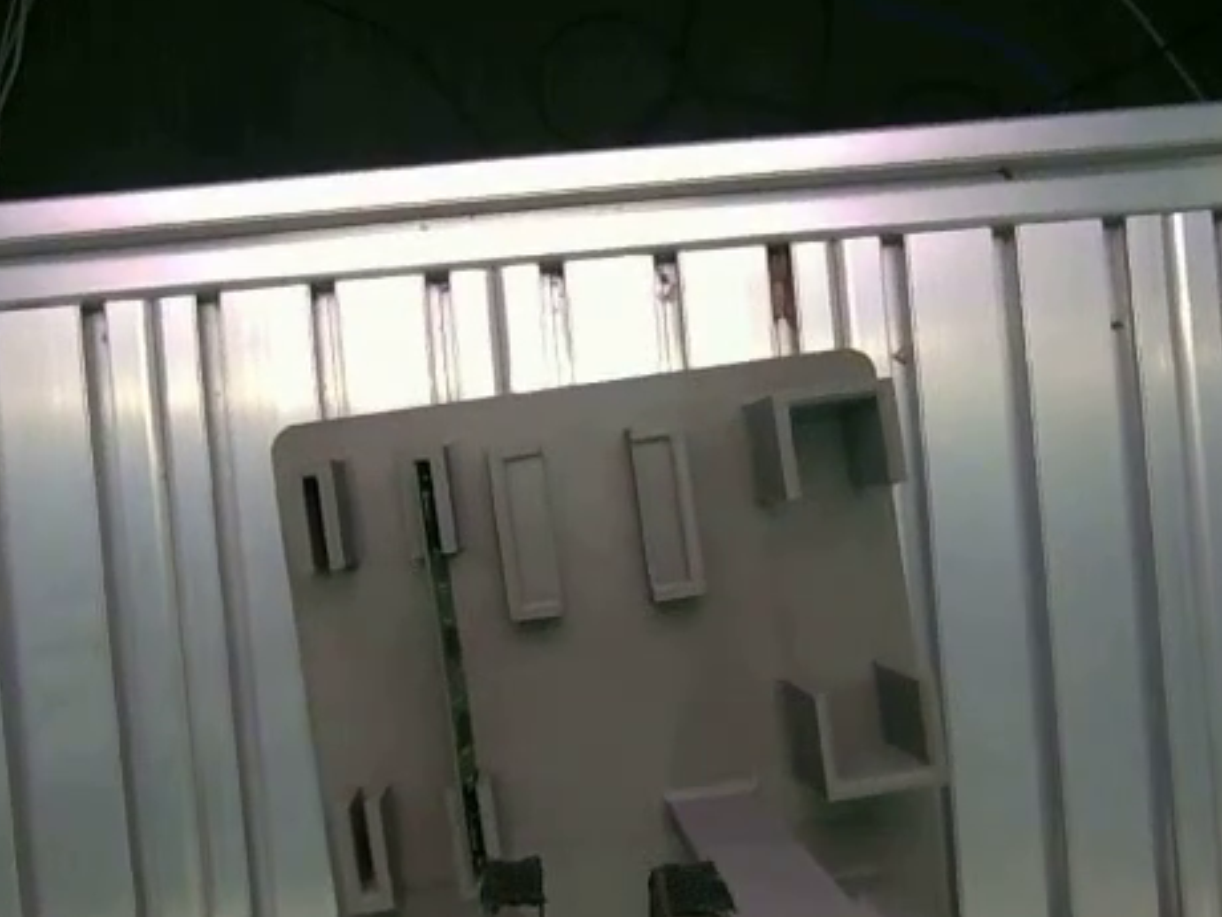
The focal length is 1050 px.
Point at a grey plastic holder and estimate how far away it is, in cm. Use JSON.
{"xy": [676, 641], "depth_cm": 35.8}
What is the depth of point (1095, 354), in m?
0.37
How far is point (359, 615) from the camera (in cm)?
35.7
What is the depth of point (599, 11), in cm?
118.2
